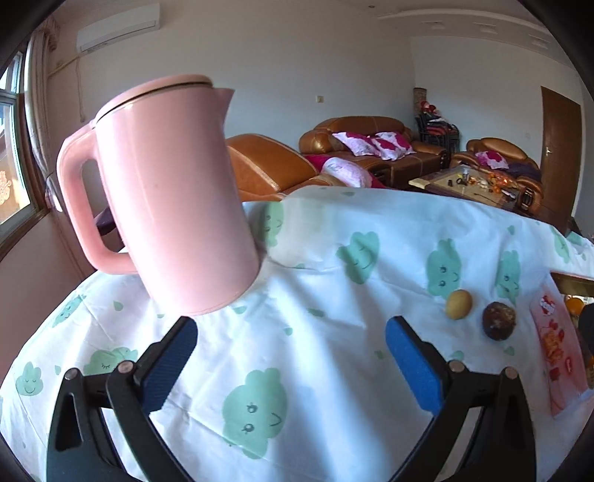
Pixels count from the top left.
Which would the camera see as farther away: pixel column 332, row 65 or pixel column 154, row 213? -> pixel column 332, row 65
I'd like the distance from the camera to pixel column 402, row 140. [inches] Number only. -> 98.7
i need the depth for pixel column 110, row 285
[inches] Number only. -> 8.4
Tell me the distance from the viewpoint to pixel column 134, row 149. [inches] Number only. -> 5.0
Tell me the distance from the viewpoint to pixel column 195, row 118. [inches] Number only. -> 5.7
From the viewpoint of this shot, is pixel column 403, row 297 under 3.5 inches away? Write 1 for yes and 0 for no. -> 0
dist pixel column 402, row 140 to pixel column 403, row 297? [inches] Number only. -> 123.0
